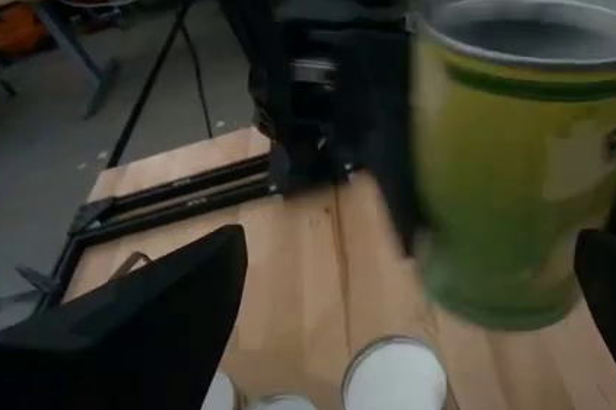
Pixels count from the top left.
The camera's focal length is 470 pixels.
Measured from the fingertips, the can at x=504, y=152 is 4cm away.
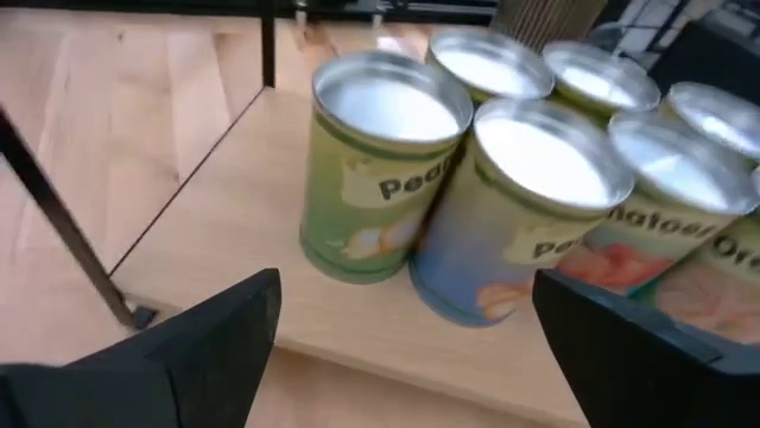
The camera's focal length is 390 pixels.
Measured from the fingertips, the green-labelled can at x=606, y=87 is 18cm away.
